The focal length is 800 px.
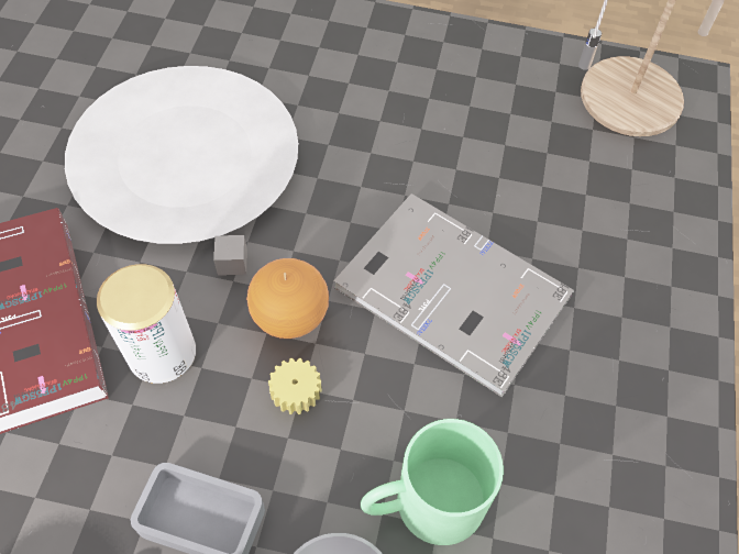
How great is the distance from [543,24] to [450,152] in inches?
53.92

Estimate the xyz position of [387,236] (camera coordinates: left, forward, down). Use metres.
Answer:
(-0.020, 0.874, -0.044)

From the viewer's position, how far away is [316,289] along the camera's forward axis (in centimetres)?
78.2

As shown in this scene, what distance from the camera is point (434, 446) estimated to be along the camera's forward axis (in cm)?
72.7

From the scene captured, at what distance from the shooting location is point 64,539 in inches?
28.37

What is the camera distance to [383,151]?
954 mm

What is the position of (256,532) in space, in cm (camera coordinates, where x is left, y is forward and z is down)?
(10.0, 72.5, 22.9)

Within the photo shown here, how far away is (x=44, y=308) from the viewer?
0.80m

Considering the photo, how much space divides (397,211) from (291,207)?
4.71 inches

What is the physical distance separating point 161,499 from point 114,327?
0.17 metres

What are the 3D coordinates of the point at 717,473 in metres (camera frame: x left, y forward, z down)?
(-0.334, 0.759, 0.189)

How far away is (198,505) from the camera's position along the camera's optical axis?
2.409ft

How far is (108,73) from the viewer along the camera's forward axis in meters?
1.01

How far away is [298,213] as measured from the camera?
0.91m

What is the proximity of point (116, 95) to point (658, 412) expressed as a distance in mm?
709

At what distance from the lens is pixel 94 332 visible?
2.707ft

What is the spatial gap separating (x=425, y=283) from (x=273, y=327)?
0.17 metres

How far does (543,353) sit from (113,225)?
1.558 feet
